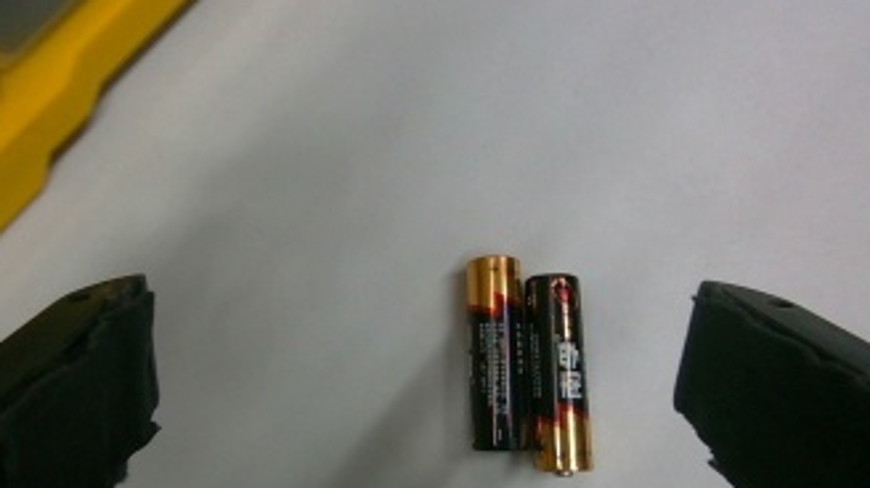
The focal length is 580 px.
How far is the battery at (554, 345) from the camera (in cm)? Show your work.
Real span ≈ 4.8 cm
Edge pixels: (549, 274), (565, 472)
Span in the image = √((565 − 549)² + (472 − 274)²) = 199 px
Distance from the camera = focal length × real span ÷ span in the image = 580 × 4.8 ÷ 199 = 14.0 cm
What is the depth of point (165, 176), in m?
0.170
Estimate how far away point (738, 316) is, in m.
0.080
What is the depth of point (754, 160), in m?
0.168
